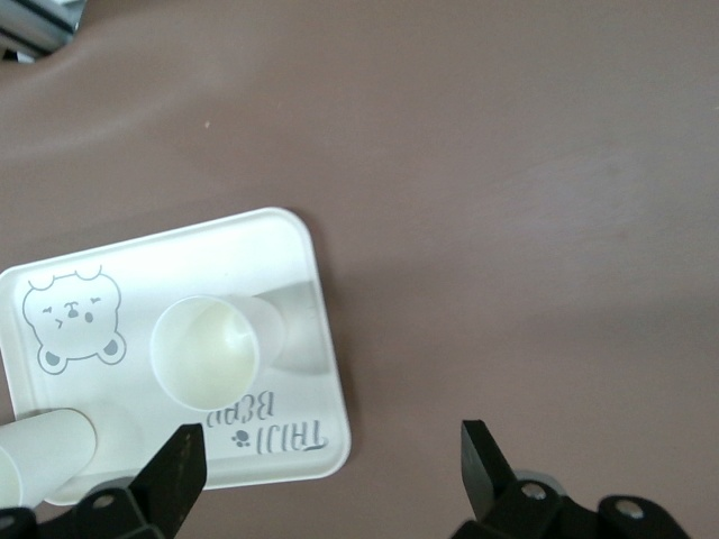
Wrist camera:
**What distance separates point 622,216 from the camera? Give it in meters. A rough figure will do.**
0.31

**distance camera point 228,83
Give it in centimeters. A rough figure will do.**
36

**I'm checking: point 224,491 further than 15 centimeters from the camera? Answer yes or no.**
Yes

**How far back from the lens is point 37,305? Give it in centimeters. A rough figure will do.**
40

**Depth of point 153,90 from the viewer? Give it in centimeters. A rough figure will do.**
37

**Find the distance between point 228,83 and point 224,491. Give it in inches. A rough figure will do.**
14

